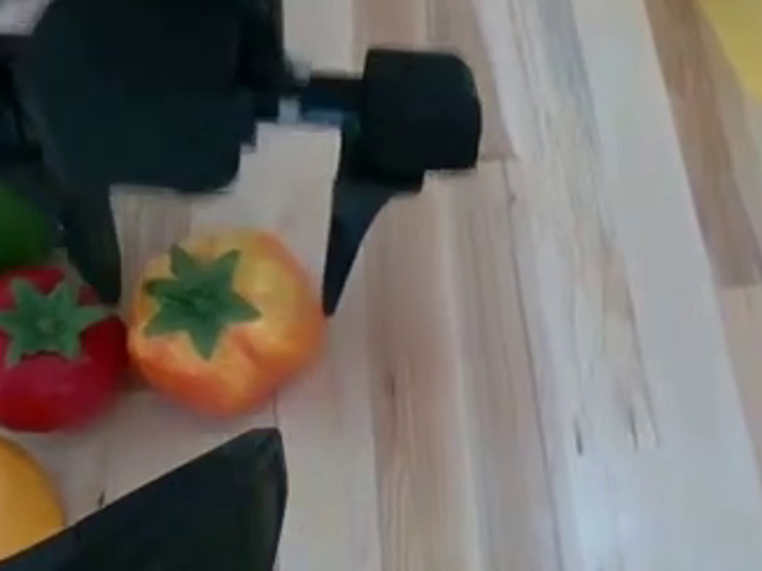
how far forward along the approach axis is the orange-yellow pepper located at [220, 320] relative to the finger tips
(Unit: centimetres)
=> 18.5 cm ahead.
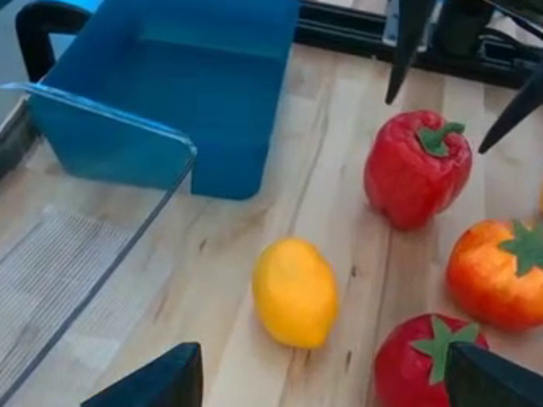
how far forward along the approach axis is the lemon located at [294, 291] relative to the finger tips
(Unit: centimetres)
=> 19.9 cm ahead.
